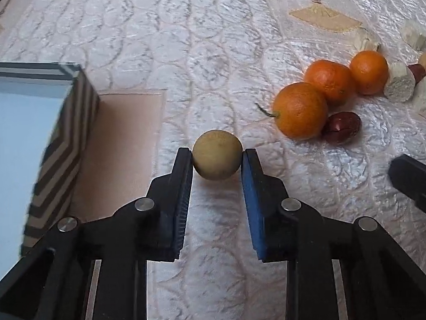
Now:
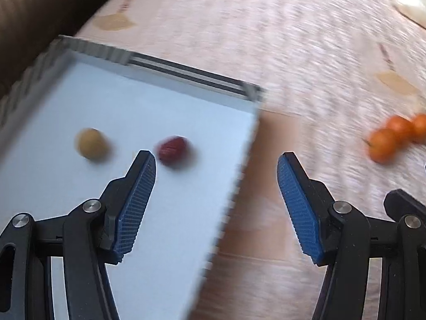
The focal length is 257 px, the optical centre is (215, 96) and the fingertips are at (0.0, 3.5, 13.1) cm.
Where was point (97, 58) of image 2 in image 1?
out of view
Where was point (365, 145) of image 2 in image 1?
[270, 115]
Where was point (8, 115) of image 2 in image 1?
out of view
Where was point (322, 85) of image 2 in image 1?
[204, 41]
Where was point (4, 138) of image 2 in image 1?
out of view
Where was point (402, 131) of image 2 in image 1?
[334, 84]
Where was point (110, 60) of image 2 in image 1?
out of view
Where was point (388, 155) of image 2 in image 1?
[315, 124]
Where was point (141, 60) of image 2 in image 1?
out of view
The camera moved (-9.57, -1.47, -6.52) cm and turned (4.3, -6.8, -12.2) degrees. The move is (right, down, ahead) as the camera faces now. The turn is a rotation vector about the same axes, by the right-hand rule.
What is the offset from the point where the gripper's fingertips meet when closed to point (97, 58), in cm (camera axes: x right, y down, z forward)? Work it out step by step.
Match in image 1: out of view, so can't triangulate
Depth ≈ 25.0 cm
Right of the camera ≈ -12.6 cm
Down from the camera ≈ -4.1 cm
From the fingertips = (right, down, depth) - fingertips = (-12.6, -4.1, 25.0) - (0.0, 3.5, 13.1) = (-12.6, -7.6, 11.9) cm
Would closing now pinch that exact spot? no
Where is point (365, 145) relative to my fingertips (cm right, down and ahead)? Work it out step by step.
Match in image 1: (270, 115)
Lens distortion: too large to triangulate
Depth ≈ 21.8 cm
Right of the camera ≈ 14.8 cm
Down from the camera ≈ 4.8 cm
From the fingertips = (right, down, depth) - fingertips = (14.8, 4.8, 21.8) - (0.0, 3.5, 13.1) = (14.8, 1.3, 8.7) cm
Would closing now pinch that exact spot? no
